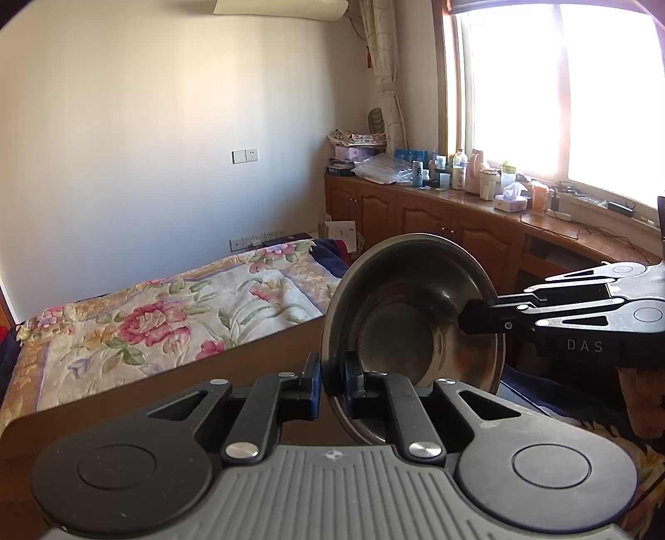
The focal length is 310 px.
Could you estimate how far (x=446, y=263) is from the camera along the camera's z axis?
0.630ft

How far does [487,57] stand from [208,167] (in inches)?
71.06

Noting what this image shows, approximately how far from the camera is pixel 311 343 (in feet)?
1.356

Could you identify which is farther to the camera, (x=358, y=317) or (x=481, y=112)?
(x=481, y=112)

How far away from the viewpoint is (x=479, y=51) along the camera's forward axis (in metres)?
1.260

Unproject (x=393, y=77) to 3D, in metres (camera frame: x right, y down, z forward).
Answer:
(0.375, -1.358, 1.640)

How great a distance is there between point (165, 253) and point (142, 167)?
1.871 feet

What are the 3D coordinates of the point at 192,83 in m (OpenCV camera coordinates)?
(-0.852, -1.220, 1.404)

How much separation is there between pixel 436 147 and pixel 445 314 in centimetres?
179.5

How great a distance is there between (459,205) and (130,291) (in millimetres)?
1447

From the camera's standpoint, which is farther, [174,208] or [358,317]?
[174,208]

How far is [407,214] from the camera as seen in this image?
1547 mm

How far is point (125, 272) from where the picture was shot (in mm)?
1635

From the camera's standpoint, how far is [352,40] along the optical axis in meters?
1.751

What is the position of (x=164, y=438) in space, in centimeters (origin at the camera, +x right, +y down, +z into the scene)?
(-4.0, 3.6, 5.9)

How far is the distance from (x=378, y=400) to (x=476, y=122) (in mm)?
1923

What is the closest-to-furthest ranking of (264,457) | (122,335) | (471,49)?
(264,457)
(122,335)
(471,49)

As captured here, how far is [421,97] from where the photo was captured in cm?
161.2

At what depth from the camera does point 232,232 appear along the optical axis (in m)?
1.953

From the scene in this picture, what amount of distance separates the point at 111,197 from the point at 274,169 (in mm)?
1078

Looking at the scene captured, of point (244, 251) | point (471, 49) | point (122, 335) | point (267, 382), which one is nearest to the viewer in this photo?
point (267, 382)

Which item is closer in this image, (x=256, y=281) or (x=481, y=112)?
(x=256, y=281)

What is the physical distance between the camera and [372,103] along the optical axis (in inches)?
79.13
